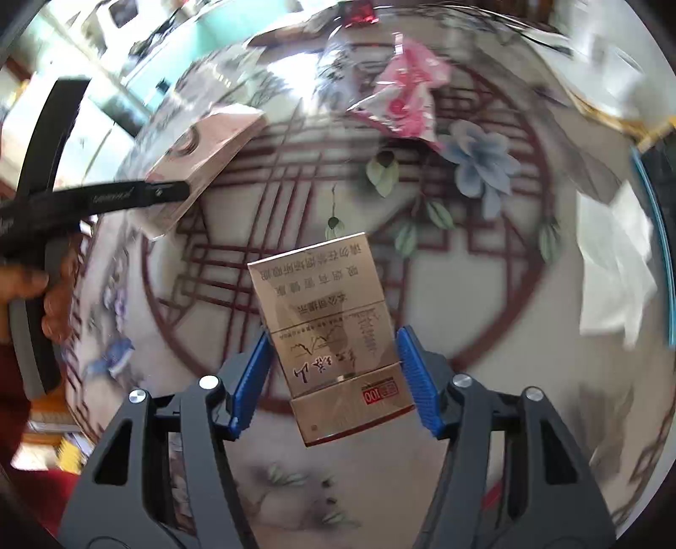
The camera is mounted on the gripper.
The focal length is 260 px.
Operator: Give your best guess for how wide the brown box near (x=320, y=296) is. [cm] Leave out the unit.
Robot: 5.1
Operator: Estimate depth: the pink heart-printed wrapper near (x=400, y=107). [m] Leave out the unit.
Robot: 0.168
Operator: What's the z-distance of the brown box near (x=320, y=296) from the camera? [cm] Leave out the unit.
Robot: 11.1
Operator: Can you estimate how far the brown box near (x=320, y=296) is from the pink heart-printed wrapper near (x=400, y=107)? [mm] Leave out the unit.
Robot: 155
